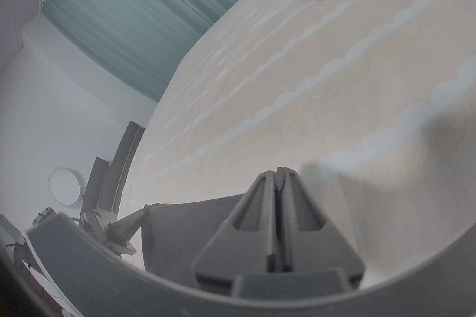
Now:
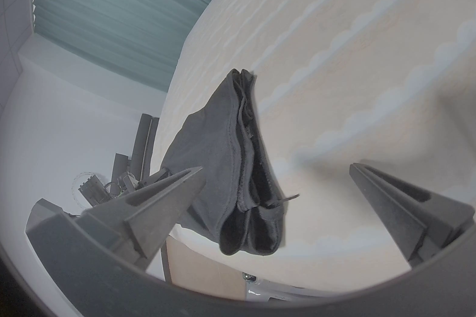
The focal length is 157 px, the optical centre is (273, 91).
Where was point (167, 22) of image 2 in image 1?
[169, 35]
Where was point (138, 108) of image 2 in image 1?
[127, 115]
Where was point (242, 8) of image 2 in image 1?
[225, 69]
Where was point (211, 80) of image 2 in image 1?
[175, 164]
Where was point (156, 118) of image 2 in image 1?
[143, 129]
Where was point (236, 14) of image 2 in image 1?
[217, 75]
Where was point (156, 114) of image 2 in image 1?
[144, 125]
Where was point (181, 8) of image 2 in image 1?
[184, 24]
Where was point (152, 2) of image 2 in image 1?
[156, 13]
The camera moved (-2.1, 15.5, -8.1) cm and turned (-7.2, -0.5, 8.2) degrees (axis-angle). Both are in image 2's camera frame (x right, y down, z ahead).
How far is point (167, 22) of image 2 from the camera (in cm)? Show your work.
Match in image 1: (169, 35)
Lens distortion: too large to triangulate
Estimated depth ≈ 143.7 cm
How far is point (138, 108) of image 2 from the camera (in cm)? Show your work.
Match in image 1: (127, 115)
Lens distortion: too large to triangulate
Estimated depth ≈ 179.7 cm
